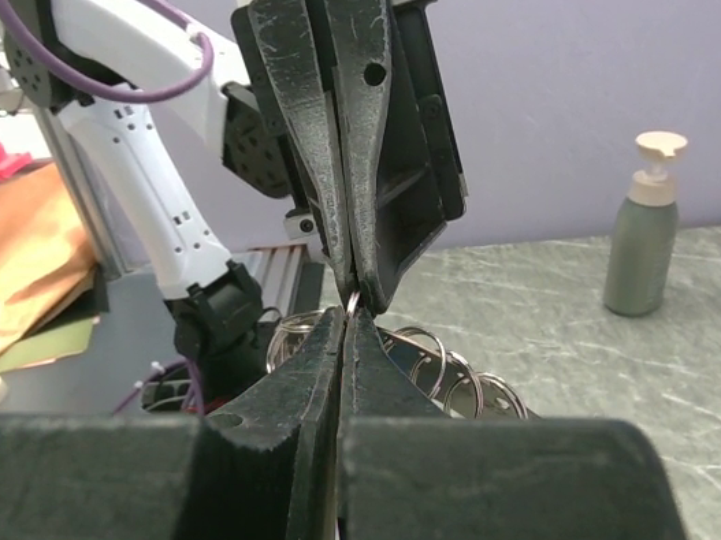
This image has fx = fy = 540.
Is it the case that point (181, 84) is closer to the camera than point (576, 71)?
Yep
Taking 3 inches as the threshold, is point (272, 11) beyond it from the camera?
Yep
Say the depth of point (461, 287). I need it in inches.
28.5 inches
